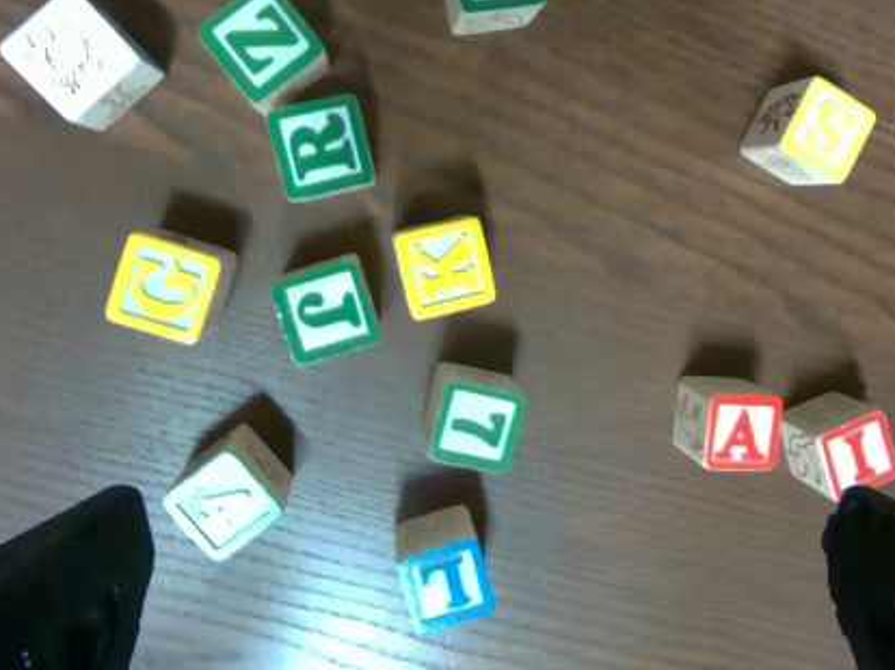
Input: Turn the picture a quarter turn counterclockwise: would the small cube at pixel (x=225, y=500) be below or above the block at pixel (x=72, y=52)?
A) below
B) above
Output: B
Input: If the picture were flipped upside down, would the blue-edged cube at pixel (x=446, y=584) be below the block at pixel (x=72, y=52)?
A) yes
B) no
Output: B
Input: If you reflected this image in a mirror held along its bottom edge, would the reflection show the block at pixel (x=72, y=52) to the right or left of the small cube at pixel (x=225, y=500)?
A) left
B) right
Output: A
